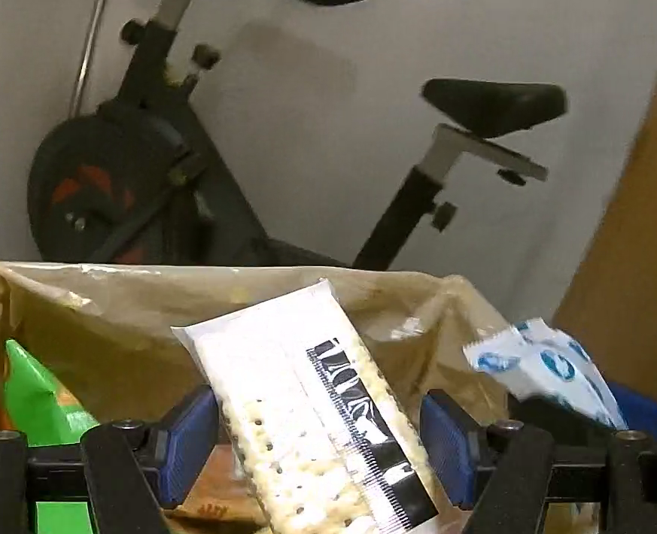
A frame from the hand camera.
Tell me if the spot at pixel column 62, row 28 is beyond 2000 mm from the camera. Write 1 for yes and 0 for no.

0

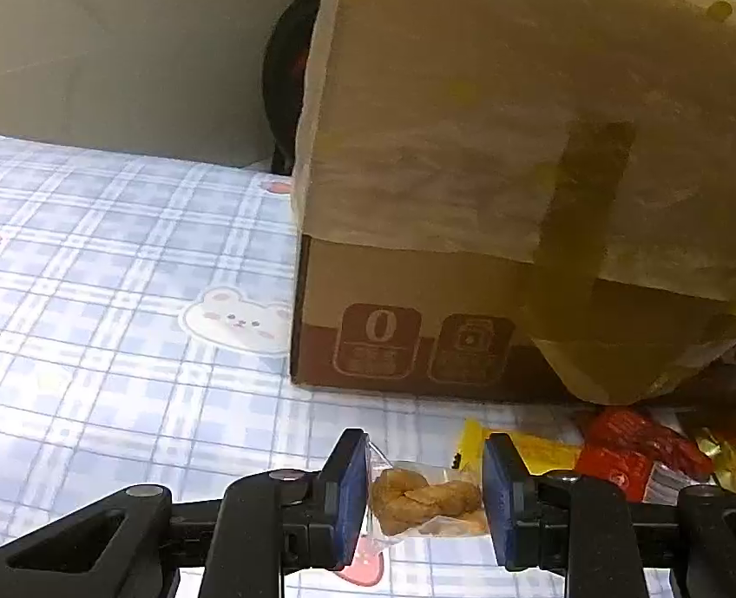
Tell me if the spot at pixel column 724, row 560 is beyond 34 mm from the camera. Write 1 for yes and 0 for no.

1

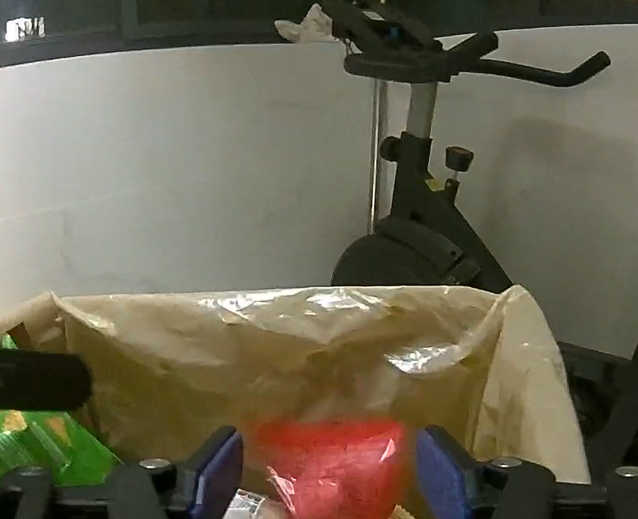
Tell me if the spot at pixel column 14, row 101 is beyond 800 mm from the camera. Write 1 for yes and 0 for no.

1

